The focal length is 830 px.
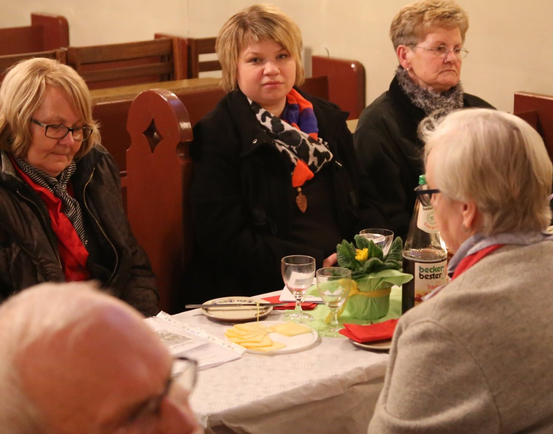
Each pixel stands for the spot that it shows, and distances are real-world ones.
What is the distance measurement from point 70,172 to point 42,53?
7.00ft

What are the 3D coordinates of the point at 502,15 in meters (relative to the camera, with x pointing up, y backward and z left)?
(1.02, -4.20, -1.14)

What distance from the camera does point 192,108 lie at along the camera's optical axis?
3950 mm

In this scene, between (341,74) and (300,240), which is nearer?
(300,240)

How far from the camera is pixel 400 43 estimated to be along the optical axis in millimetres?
3637

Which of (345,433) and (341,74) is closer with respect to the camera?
(345,433)

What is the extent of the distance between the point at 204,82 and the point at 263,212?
2180mm

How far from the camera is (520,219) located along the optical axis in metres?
1.60

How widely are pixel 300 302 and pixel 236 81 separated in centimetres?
117

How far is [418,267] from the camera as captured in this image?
7.03ft

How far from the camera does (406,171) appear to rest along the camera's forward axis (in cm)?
346

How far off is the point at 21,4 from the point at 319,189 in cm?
561

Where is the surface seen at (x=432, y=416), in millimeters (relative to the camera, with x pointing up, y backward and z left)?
(-356, -1483, -279)

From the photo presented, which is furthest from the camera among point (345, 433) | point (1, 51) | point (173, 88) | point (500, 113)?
point (1, 51)

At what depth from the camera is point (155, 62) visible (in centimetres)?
568

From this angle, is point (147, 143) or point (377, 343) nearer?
point (377, 343)

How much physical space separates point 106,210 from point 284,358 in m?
1.02

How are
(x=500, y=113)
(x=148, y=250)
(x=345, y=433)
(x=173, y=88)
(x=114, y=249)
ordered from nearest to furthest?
(x=500, y=113) < (x=345, y=433) < (x=114, y=249) < (x=148, y=250) < (x=173, y=88)

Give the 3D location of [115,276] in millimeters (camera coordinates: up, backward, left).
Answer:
(-196, -2737, 529)

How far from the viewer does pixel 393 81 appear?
141 inches

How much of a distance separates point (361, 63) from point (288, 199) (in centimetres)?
224

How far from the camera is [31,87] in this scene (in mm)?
2553

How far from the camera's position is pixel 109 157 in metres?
2.87
